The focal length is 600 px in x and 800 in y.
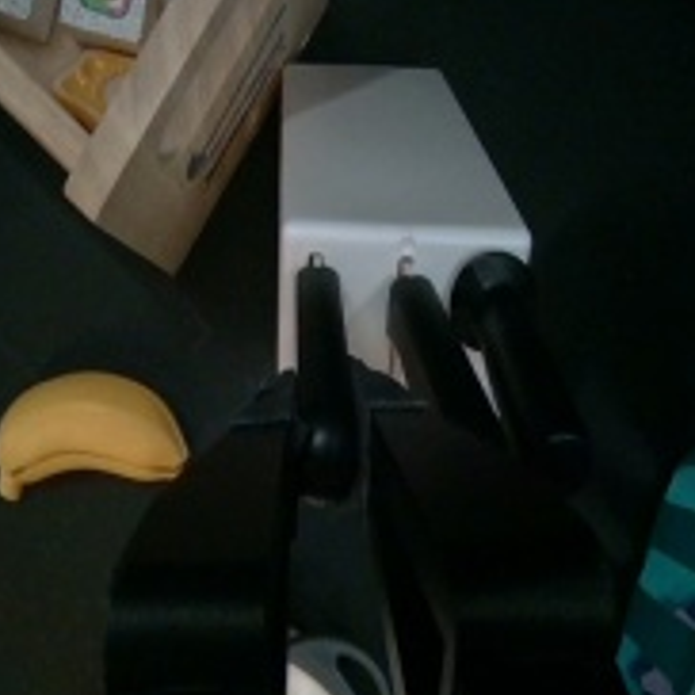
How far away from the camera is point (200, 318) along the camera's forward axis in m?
0.305

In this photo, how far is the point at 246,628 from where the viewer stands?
7.0cm

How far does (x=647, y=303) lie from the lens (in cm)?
32.4

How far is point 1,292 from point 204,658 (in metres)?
0.282

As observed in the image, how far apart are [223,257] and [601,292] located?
0.644 ft

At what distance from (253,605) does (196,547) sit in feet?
0.034

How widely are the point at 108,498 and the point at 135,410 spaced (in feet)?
0.154

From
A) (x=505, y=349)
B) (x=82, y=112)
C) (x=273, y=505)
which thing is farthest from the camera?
(x=82, y=112)

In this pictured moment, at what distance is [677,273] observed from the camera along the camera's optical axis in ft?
1.069

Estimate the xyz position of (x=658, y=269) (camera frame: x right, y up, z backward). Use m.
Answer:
(0.161, 0.031, -0.325)

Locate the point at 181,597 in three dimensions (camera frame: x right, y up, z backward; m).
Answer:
(-0.020, -0.022, -0.070)

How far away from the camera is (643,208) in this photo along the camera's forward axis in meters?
0.325

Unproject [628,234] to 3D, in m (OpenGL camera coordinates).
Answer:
(0.146, 0.044, -0.324)

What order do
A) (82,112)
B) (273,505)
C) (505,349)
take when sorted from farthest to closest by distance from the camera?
(82,112), (505,349), (273,505)

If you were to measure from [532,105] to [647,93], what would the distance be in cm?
6.1

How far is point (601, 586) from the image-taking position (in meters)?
0.075

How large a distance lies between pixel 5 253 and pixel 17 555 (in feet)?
0.383

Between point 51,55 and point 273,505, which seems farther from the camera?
point 51,55

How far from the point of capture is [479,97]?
1.044 feet

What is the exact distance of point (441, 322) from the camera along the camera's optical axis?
6.08 inches

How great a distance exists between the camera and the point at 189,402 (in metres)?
0.303

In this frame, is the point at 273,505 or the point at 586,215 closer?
the point at 273,505

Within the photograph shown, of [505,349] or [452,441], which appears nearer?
[452,441]
